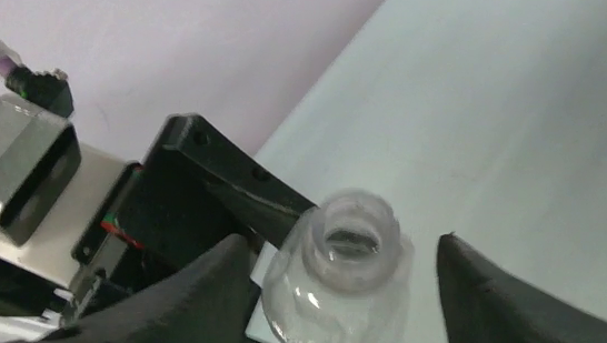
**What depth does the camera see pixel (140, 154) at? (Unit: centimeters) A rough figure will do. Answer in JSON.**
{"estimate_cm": 77}

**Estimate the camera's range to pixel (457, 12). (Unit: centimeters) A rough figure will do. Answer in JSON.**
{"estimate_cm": 71}

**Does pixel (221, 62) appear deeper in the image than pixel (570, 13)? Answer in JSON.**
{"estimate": true}

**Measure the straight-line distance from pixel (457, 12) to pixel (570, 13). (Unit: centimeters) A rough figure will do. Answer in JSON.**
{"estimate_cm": 18}

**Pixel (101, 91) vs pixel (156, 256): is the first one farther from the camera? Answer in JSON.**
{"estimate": true}

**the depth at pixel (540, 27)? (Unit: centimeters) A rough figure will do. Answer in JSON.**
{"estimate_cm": 59}

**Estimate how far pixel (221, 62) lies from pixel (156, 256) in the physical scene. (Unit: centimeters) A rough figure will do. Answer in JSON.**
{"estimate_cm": 61}

